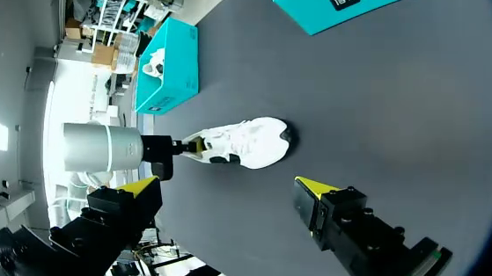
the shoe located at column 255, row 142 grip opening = 9.0 centimetres
